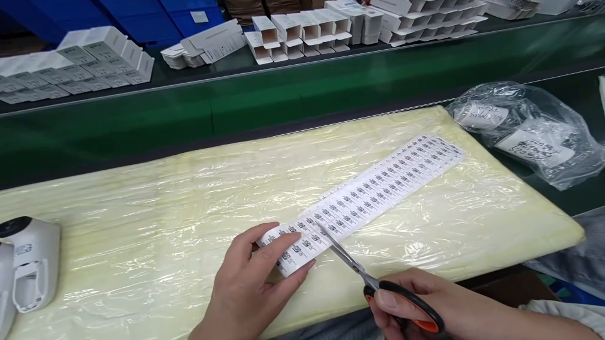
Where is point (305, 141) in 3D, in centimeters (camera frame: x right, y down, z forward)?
(0.7, -6.9, 34.8)

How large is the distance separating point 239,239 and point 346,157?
0.734 feet

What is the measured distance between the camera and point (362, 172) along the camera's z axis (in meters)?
0.297

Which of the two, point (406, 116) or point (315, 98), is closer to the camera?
point (406, 116)

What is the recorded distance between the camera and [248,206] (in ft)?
0.941

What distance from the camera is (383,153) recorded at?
1.038 ft

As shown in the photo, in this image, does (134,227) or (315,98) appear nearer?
(134,227)

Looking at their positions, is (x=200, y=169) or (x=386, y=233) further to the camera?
(x=200, y=169)

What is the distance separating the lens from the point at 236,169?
32.5 centimetres

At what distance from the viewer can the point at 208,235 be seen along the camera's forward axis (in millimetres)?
267

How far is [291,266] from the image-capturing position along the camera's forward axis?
186 millimetres

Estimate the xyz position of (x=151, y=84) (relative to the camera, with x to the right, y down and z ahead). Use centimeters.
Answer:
(-41.7, -31.5, 56.7)

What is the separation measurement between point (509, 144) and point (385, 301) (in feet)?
1.279

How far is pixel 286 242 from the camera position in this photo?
19.4 centimetres

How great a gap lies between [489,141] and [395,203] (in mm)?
267

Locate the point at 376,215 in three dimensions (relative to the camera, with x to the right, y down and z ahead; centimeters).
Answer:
(10.2, 8.3, 24.6)

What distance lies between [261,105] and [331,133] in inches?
8.59

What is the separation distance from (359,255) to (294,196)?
0.137m

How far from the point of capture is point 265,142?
1.172ft

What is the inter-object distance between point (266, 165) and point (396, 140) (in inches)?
9.40

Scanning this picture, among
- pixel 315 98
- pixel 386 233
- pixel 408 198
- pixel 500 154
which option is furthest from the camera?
pixel 315 98

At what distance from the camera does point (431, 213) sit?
25.0 cm

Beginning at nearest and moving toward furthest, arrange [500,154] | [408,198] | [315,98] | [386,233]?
[386,233] → [408,198] → [500,154] → [315,98]
